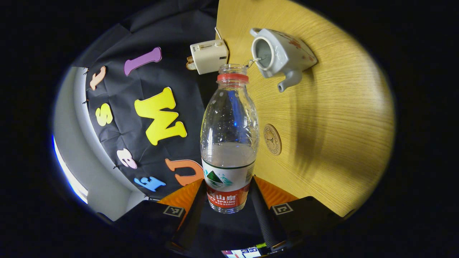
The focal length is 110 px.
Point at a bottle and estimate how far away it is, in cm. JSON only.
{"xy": [230, 130], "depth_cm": 9.4}
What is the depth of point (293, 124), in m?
0.214
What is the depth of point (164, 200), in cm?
8.0
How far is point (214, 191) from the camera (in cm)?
11.0
